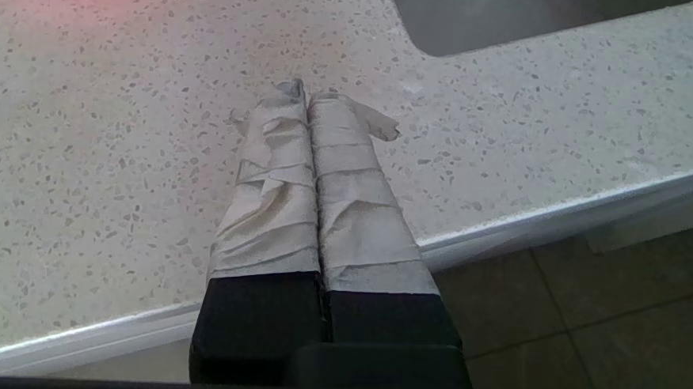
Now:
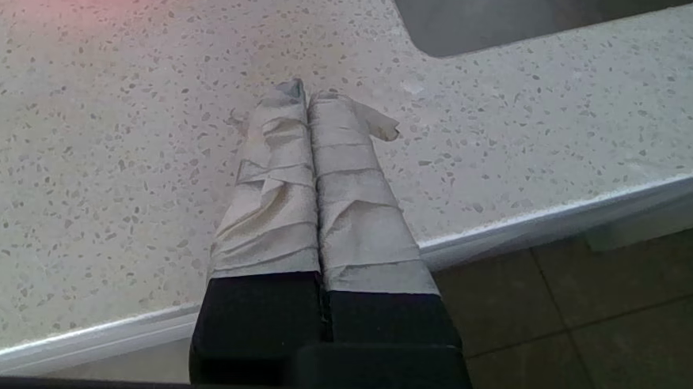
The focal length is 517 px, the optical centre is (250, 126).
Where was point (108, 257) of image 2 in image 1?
[108, 255]
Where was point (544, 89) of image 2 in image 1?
[543, 88]
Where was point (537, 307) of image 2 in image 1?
[537, 307]
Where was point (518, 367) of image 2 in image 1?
[518, 367]
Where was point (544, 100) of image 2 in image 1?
[543, 98]
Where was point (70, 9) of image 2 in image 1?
[71, 8]
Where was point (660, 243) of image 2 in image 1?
[660, 244]
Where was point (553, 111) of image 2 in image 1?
[552, 109]
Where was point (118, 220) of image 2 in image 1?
[118, 218]
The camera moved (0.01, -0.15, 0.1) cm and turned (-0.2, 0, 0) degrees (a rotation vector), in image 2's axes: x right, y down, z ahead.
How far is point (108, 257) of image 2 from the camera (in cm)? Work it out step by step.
Same point in image 1: (108, 255)
Lens distortion: small
Corrected for the turn = (108, 255) rotated by (0.2, 0, 0) degrees = (108, 253)
Shift in y = 253 − 257 = -4 px, too small to triangulate
Depth by eye ≈ 25.4 cm
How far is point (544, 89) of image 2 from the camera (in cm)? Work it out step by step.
Same point in image 1: (543, 88)
Lens distortion: small
Corrected for the turn = (543, 88) rotated by (0.2, 0, 0) degrees = (543, 86)
Shift in y = 86 − 89 = -3 px, too small to triangulate
Depth by eye ≈ 30.1 cm
